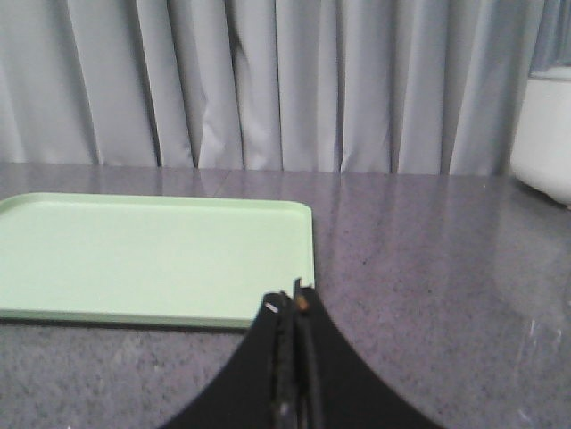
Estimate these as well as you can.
Of the spot at pixel (77,325) and the spot at pixel (372,90), the camera is farther from the spot at pixel (372,90).
Behind the spot at pixel (423,416), at a greater camera distance, sits the spot at pixel (248,137), by seventy centimetres.
Seen from the camera, of the spot at pixel (363,161) and the spot at pixel (527,337) the further one is the spot at pixel (363,161).
Measured in 3D, the distance from the spot at pixel (77,325) to the spot at pixel (425,332) is twenty-five centimetres.
The spot at pixel (425,332) appears at a camera distance of thirty-two centimetres.
